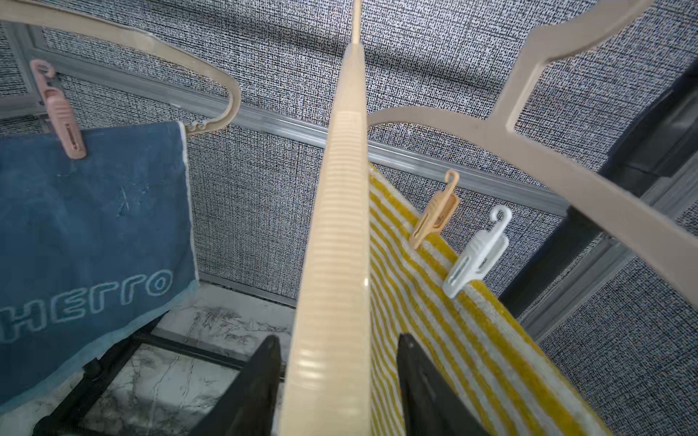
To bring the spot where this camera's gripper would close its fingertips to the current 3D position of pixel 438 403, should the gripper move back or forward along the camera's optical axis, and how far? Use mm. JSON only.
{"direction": "back", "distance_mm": 35}

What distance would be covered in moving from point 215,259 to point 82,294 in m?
0.44

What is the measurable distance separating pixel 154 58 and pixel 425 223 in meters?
0.57

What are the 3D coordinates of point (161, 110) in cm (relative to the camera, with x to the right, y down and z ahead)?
(-37.8, -19.9, 51.6)

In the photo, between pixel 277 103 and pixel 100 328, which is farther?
pixel 277 103

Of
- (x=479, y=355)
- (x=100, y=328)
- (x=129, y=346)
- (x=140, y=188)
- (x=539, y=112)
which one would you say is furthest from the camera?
(x=129, y=346)

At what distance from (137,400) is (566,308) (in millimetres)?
906

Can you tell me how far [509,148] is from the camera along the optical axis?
149 millimetres

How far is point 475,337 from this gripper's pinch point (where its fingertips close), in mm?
123

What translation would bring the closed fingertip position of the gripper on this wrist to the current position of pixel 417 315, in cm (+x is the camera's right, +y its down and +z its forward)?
(7.2, 4.1, 13.5)

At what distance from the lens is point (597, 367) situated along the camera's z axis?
1.567 ft

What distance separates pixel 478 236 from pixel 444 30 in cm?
34.7

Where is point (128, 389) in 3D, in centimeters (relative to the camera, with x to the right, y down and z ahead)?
(-41.9, 32.9, 48.2)

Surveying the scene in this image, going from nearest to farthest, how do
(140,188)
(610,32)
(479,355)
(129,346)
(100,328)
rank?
1. (610,32)
2. (479,355)
3. (140,188)
4. (100,328)
5. (129,346)

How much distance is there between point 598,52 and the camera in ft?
1.16

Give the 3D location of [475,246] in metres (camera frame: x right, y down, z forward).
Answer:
(0.096, 0.023, 0.173)

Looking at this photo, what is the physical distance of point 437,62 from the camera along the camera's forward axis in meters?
0.40

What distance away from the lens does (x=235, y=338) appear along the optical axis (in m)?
0.60

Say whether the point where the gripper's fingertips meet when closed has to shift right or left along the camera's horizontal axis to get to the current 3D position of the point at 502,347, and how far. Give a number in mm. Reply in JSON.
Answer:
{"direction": "right", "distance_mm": 100}

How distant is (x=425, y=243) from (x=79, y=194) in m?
0.35

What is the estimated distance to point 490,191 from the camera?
0.46 meters

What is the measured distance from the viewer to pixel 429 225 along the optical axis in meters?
0.22

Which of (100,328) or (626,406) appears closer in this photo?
(100,328)

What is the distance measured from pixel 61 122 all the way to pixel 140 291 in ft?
0.77

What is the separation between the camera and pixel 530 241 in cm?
52.9

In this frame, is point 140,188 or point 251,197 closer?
point 140,188

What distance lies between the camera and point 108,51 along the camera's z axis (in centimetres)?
47.4
